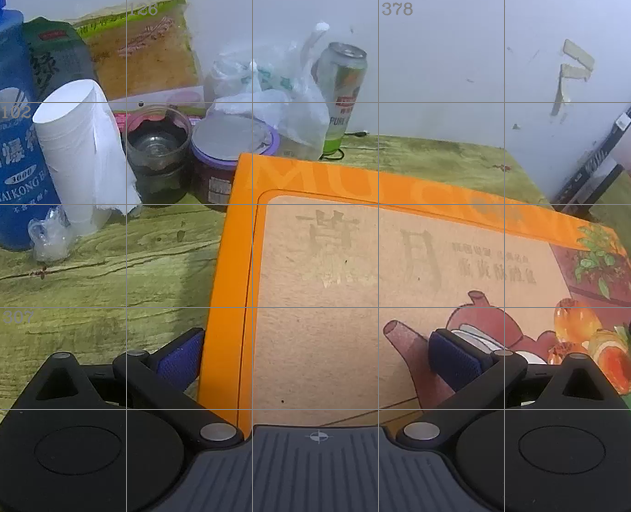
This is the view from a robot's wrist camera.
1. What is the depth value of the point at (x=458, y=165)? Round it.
Close to 23 in.
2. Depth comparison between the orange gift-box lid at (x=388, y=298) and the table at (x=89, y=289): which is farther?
The table is deeper.
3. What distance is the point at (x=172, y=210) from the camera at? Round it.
The depth is 15 in.
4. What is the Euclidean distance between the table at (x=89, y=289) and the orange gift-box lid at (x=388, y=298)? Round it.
Somewhere around 12 in.
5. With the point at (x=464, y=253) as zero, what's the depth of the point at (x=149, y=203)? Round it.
Around 7 in deeper.
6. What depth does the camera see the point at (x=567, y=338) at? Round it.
Roughly 6 in from the viewpoint.
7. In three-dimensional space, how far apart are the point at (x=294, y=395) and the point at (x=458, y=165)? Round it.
23 in
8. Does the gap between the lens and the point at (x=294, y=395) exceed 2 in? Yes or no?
yes
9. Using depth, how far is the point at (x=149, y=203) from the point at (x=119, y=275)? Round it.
Best guess: 4 in.
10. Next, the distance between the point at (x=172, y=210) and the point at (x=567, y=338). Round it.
That's roughly 15 in.
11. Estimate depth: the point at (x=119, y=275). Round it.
Close to 12 in.
